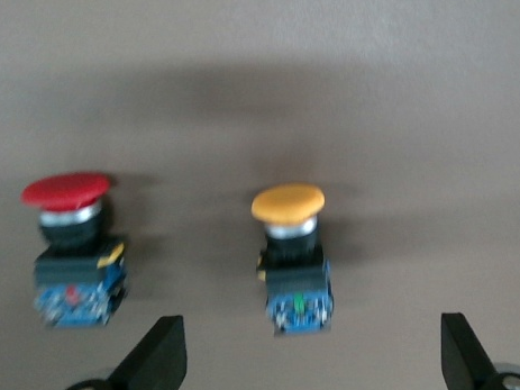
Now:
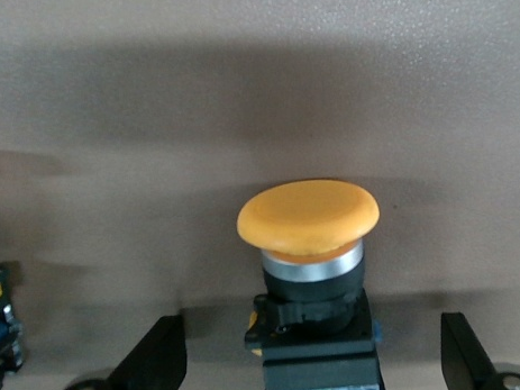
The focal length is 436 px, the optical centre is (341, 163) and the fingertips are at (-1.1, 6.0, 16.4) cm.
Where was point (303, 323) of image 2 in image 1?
[286, 260]
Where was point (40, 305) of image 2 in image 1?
[139, 258]
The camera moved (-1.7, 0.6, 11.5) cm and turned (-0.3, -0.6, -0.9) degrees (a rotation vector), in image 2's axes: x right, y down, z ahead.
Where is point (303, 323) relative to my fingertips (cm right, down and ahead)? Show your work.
Same point in image 1: (286, 260)
Lens distortion: small
With the camera's turn undone = (286, 260) rotated by (0.3, 0.6, 0.9) degrees = (289, 257)
Parallax in y = 257 − 323 = -66 px
Pixels from centre = 257 − 163 = 94 px
Depth = (focal length × move down − pixels from centre × move ahead) ÷ parallax = (436 × 0.6 − 94 × 11.5) ÷ (-66) = (261.6 − 1081) ÷ (-66) = -819.4 ÷ (-66) = 12.4 cm
Right of the camera = (x − centre x) × depth ÷ focal length = (303 − 341) × 12.4 ÷ 436 = -1.1 cm
Down from the camera = (y − centre y) × depth ÷ focal length = (323 − 163) × 12.4 ÷ 436 = 4.6 cm
From the fingertips = (right, down, depth) − fingertips = (-1.1, 4.6, 12.4) − (-1.1, 6.0, 16.4) = (0.0, -1.4, -4.0) cm
If I closed now, would that point be between the fingertips? no
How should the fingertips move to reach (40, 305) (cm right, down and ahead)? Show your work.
Same point in image 1: (139, 258)
Lens distortion: small
With the camera's turn undone = (139, 258) rotated by (0.3, 0.6, 0.9) degrees = (143, 252)
Parallax in x = 143 − 40 = 103 px
Pixels from centre = 143 − 341 = -198 px
Depth = (focal length × move right − pixels from centre × move ahead) ÷ parallax = (436 × (-1.7) − (-198) × 11.5) ÷ 103 = (-741.2 − (-2277)) ÷ 103 = 1535.8 ÷ 103 = 14.9 cm
Right of the camera = (x − centre x) × depth ÷ focal length = (40 − 341) × 14.9 ÷ 436 = -10.3 cm
Down from the camera = (y − centre y) × depth ÷ focal length = (305 − 163) × 14.9 ÷ 436 = 4.9 cm
From the fingertips = (right, down, depth) − fingertips = (-10.3, 4.9, 14.9) − (-1.1, 6.0, 16.4) = (-9.2, -1.1, -1.5) cm
If I closed now, would that point be between the fingertips? no
